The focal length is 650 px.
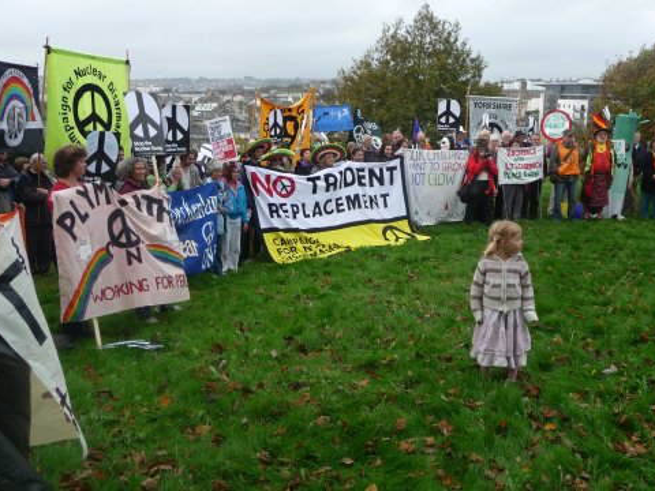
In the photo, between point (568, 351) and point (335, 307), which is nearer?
point (568, 351)

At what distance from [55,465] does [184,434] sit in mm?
997

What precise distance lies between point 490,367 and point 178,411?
3.02m

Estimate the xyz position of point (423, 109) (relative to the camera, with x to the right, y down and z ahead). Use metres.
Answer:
(6.10, -8.60, 41.22)

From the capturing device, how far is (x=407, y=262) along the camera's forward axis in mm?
11190

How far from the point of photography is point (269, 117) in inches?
668

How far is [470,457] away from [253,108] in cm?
1670

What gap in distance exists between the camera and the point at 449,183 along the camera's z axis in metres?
15.2

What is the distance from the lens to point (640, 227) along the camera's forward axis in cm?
1357

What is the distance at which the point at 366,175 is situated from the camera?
43.9 ft

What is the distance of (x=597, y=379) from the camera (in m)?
6.19

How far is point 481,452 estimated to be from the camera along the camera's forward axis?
5019 mm

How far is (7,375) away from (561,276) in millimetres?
8320

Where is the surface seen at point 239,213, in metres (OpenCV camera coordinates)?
(-1.49, -0.55, 11.25)

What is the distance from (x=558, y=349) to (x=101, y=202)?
5417 millimetres

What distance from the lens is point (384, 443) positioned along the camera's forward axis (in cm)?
521

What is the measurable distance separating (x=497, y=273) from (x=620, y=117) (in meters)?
10.7

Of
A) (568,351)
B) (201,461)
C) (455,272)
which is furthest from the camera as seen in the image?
(455,272)

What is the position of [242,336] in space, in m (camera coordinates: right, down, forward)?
(-1.00, 1.07, 7.80)

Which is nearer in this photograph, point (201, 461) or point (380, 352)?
point (201, 461)

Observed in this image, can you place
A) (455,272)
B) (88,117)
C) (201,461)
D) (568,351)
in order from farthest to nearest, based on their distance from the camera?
(455,272) > (88,117) > (568,351) > (201,461)

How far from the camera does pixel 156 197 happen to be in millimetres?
8353

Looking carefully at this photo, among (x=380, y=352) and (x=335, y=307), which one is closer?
(x=380, y=352)
